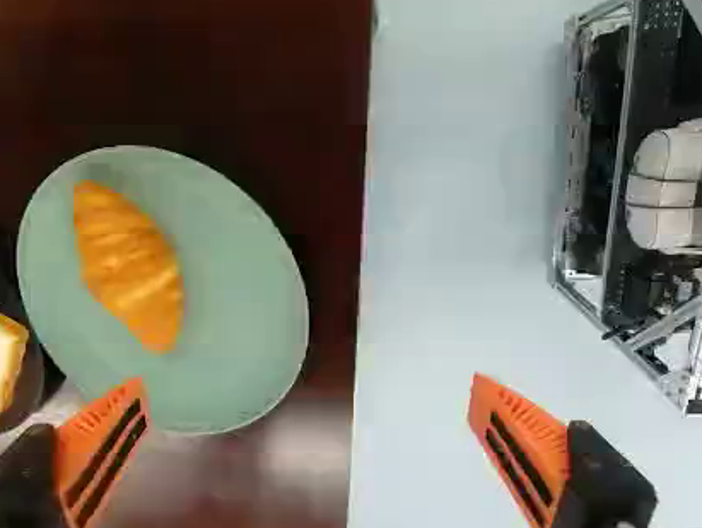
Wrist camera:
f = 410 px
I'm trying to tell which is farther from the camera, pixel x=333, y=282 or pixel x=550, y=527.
Pixel x=333, y=282

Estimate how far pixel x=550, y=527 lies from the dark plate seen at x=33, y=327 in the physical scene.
Around 39.8 cm

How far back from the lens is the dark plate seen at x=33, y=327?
Around 32.8 cm

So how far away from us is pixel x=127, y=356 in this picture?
Around 34.5 cm

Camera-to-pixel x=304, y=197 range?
Around 29.9 cm

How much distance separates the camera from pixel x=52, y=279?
Around 32.3 cm

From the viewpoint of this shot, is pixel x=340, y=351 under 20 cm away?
No

